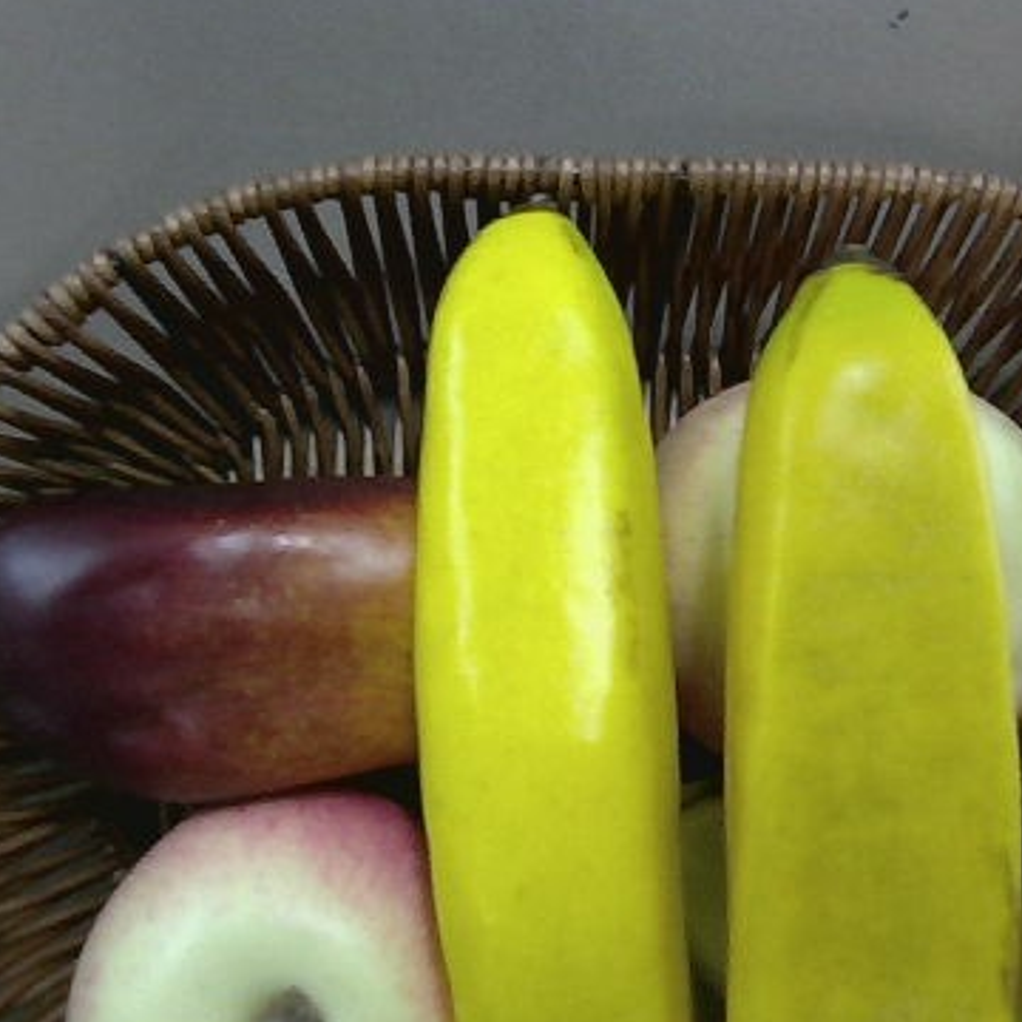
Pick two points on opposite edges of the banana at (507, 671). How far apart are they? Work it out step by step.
Physical size ≈ 3.9 cm
Edge pixels: (418, 677), (667, 661)
Size in pixels = sqrt((667 - 418)^2 + (677 - 661)^2) = 250 px
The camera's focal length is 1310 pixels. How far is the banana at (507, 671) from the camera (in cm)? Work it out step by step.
Depth = focal length * physical size / size in pixels = 1310 * 3.9 / 250 = 20.4 cm
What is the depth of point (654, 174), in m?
0.24
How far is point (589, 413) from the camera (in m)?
0.21
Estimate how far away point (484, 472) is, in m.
0.21
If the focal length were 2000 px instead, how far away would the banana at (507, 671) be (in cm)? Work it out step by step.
Depth = focal length * physical size / size in pixels = 2000 * 3.9 / 250 = 31.2 cm
